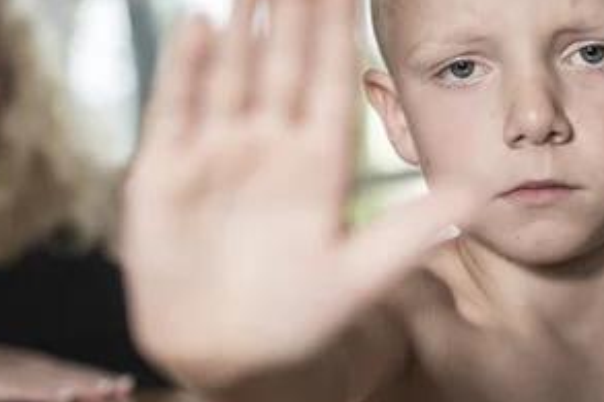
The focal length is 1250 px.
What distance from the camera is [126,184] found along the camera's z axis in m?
0.59

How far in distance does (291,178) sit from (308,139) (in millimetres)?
20

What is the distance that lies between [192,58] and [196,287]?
108 millimetres

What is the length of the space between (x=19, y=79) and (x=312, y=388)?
78.2 inches

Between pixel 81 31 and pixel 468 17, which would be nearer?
pixel 468 17

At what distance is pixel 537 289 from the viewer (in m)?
0.86

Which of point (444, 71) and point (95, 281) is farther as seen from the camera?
point (95, 281)

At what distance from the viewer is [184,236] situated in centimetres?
58

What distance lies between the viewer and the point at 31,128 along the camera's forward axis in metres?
2.48

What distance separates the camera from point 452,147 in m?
0.78

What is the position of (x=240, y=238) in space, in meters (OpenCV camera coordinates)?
(-0.03, 0.02, 0.58)

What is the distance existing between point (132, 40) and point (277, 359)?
3.55 meters

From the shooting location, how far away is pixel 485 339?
851 millimetres

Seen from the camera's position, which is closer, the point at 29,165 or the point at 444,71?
the point at 444,71

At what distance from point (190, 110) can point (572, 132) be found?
27 cm

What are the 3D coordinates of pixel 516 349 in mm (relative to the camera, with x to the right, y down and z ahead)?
(147, 102, 860)

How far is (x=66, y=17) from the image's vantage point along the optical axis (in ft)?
12.4

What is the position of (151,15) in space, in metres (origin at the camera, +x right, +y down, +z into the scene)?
(-0.49, -0.60, 4.04)

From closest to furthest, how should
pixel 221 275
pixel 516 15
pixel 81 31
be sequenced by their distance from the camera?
1. pixel 221 275
2. pixel 516 15
3. pixel 81 31

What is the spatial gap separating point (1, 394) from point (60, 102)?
956 mm

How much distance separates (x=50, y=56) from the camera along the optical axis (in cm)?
260

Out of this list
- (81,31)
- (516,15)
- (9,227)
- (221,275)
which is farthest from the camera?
(81,31)

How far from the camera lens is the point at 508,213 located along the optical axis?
30.6 inches
